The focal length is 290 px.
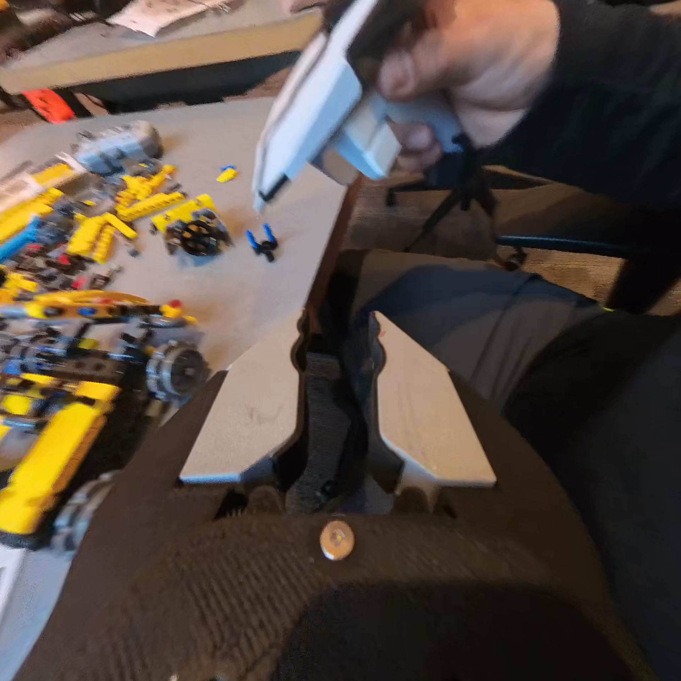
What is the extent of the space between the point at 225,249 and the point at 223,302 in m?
0.068

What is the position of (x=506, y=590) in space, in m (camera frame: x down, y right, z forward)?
(0.039, 0.026, 0.044)

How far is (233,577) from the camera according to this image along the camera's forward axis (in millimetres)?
45

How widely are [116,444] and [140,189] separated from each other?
1.085 feet

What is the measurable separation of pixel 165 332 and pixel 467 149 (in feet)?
0.882

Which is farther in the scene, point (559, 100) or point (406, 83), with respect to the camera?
point (559, 100)

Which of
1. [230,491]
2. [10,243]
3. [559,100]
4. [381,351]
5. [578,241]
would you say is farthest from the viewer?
[10,243]

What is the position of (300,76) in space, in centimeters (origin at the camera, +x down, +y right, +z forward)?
(-14.2, -2.1, 15.3)

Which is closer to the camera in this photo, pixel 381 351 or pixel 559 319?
pixel 381 351

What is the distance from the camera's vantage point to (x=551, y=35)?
153mm

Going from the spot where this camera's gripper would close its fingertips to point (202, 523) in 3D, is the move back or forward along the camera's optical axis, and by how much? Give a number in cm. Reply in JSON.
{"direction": "back", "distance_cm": 9.7}

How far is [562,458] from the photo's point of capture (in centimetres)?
15.3

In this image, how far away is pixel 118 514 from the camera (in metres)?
0.057

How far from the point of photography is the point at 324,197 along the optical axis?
0.295 m

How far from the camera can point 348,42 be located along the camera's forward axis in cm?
11.8

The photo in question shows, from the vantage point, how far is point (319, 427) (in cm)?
84.0

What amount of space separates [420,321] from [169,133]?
499 millimetres

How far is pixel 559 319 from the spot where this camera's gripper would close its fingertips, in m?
0.247

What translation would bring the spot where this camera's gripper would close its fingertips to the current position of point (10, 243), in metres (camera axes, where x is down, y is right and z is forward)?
(-0.098, -0.384, 0.181)

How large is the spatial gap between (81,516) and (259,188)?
0.175 m

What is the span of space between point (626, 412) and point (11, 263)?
0.560 metres

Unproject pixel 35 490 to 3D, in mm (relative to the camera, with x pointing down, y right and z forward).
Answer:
(72, -147, 138)

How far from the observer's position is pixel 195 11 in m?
0.463

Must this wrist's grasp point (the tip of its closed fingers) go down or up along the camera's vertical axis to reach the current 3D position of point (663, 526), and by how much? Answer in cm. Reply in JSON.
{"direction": "down", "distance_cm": 8.3}

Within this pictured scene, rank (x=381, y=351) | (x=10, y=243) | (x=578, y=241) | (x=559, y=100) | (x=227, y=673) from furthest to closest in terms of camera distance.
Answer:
(x=10, y=243) → (x=578, y=241) → (x=559, y=100) → (x=381, y=351) → (x=227, y=673)

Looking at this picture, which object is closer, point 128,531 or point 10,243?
point 128,531

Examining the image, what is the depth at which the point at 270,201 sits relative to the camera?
5.56 inches
